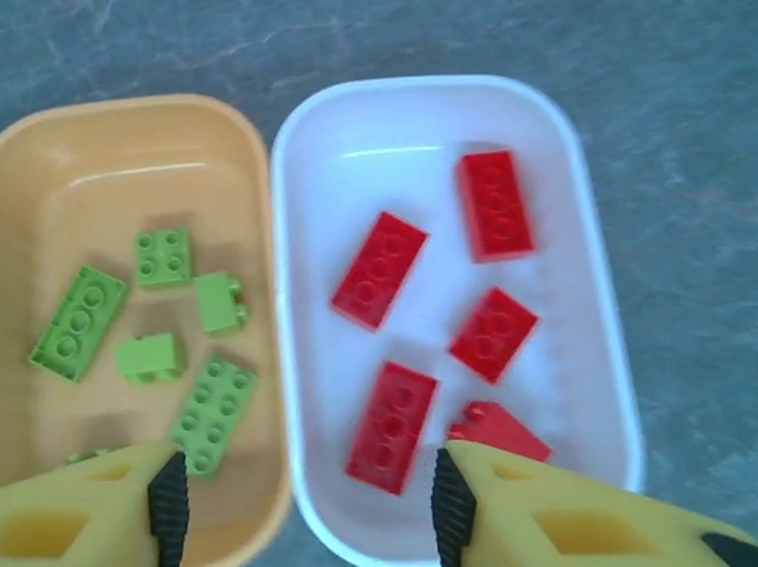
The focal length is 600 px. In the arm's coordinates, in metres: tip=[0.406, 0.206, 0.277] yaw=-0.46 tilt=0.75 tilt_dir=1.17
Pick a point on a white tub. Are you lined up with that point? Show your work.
White tub: at (425, 126)
Going straight down, the gripper lands at: (336, 437)
Error right in the picture ≈ 0.058 m
Error up in the picture ≈ 0.182 m
Picture right, in the arm's axes = (cos(yaw), sin(yaw)) = (cos(-0.46), sin(-0.46)) = (0.896, -0.444)
Picture up, in the arm's axes = (-sin(yaw), cos(yaw)) = (0.444, 0.896)
Move = error right × picture right + error up × picture up = 0.058 × (0.896, -0.444) + 0.182 × (0.444, 0.896) = (0.133, 0.137) m
New position = tip + move = (0.406, 0.206) + (0.133, 0.137) = (0.539, 0.343) m
Length of the move = √(0.133² + 0.137²) = 0.191 m
Lined up (within 0.02 m)? 0.191 ≥ 0.02, so no
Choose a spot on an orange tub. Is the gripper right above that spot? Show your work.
Orange tub: at (72, 157)
Going straight down, the gripper lands at: (336, 437)
Error right in the picture ≈ -0.157 m
Error up in the picture ≈ 0.164 m
Picture right, in the arm's axes = (cos(yaw), sin(yaw)) = (cos(-0.46), sin(-0.46)) = (0.896, -0.444)
Picture up, in the arm's axes = (-sin(yaw), cos(yaw)) = (0.444, 0.896)
Move = error right × picture right + error up × picture up = -0.157 × (0.896, -0.444) + 0.164 × (0.444, 0.896) = (-0.068, 0.217) m
New position = tip + move = (0.406, 0.206) + (-0.068, 0.217) = (0.338, 0.423) m
Length of the move = √((-0.068)² + 0.217²) = 0.227 m
Lined up (within 0.02 m)? 0.227 ≥ 0.02, so no
